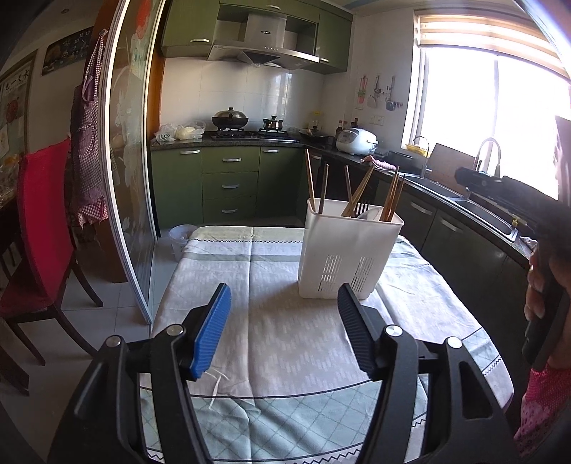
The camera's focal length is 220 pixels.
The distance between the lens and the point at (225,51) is 52.0 in.
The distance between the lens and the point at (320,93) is 83.9 in.
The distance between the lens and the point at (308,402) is 8.0 in.
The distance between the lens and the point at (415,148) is 54.4 in.
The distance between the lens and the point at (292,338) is 11.4 in.
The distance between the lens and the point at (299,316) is 12.8 in.
